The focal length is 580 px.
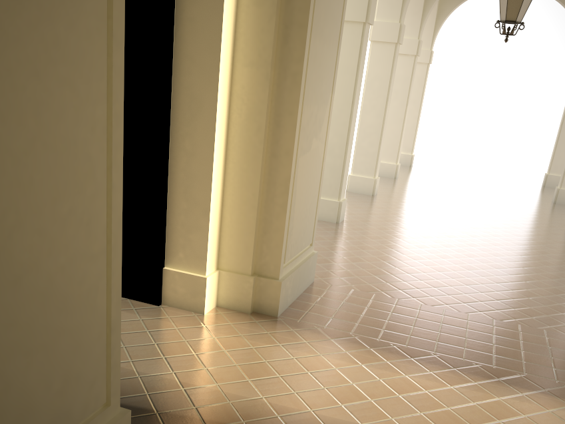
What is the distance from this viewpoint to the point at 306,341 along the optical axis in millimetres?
5893

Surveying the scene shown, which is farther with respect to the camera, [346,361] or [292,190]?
[292,190]

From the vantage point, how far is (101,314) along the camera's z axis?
3202mm

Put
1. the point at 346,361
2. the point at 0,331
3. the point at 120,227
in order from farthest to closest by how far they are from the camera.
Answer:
the point at 346,361
the point at 120,227
the point at 0,331

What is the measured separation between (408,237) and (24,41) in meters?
9.29

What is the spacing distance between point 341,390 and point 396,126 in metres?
14.4

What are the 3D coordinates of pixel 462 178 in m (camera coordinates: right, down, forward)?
(6.21, -1.14, 20.63)

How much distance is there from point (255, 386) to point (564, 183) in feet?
49.3

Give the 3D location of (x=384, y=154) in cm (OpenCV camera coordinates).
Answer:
(317, -176, 1868)

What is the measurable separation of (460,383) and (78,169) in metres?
4.07

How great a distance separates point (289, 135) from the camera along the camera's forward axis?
20.1 feet

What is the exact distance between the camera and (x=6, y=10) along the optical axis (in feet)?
7.69

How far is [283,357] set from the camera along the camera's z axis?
5486 mm

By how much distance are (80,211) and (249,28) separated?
360 cm

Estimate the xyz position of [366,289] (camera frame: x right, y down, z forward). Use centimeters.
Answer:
(113, 103, 777)

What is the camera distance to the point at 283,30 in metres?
5.98

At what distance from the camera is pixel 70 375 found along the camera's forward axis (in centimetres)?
300

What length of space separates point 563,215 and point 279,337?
11.9m

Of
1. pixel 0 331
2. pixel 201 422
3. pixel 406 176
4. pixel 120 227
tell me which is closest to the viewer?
pixel 0 331

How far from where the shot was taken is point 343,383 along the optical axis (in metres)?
5.10

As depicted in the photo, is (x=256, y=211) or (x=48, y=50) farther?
(x=256, y=211)

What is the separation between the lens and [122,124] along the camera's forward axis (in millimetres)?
3164

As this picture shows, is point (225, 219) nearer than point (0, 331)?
No
